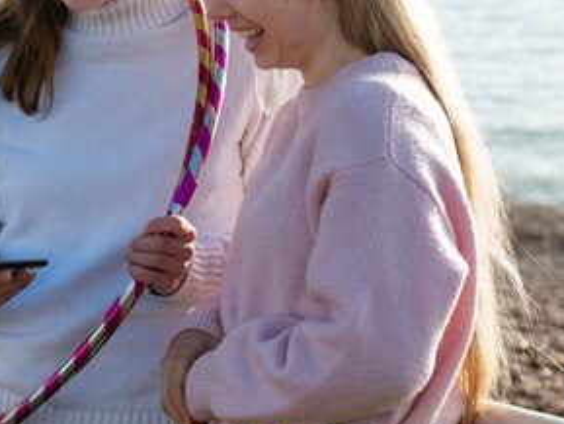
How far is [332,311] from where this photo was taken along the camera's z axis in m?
2.03

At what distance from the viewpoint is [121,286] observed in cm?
266

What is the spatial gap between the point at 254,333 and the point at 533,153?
21.4 metres

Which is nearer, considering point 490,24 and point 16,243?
point 16,243

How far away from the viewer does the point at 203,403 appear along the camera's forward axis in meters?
2.25

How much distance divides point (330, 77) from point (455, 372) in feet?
1.47

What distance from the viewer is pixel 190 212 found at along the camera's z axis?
2636mm

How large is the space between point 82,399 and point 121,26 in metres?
0.64

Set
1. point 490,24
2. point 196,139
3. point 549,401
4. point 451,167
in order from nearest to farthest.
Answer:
point 451,167 → point 196,139 → point 549,401 → point 490,24

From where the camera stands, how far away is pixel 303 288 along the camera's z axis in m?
2.17

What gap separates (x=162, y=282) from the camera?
7.91ft

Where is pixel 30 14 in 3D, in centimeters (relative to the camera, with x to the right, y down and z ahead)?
(-44, -35, 275)

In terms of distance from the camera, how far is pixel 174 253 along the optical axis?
2397 millimetres

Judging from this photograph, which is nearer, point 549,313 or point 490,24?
point 549,313

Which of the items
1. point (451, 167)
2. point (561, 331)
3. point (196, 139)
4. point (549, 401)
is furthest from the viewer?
point (561, 331)

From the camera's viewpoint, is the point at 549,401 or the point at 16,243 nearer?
the point at 16,243

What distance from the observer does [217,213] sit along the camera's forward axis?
105 inches

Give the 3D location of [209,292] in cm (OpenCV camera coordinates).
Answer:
(-12, 13, 254)

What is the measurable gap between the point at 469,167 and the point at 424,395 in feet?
1.04

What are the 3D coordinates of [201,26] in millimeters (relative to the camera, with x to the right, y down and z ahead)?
(-133, -308, 2602)

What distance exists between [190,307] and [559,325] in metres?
8.49

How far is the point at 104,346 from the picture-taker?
8.67ft

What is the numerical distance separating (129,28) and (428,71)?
70 cm
